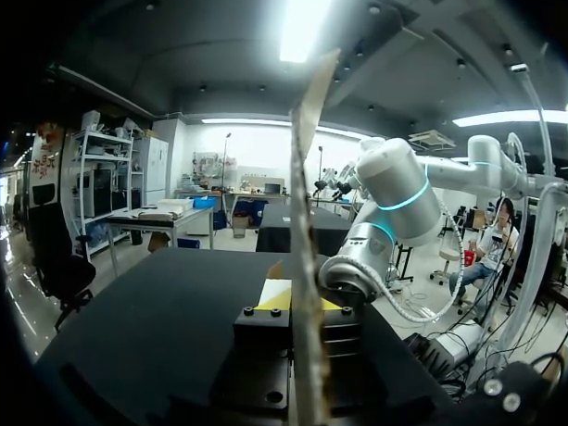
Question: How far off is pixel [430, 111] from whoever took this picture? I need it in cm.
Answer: 314.2cm

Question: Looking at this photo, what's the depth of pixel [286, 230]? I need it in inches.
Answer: 46.6in

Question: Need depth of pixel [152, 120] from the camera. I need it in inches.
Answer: 134.5in

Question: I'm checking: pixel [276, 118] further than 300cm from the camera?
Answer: Yes

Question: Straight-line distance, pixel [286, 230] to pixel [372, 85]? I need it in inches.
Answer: 145.5in

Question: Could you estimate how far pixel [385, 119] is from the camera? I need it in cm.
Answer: 424.0cm

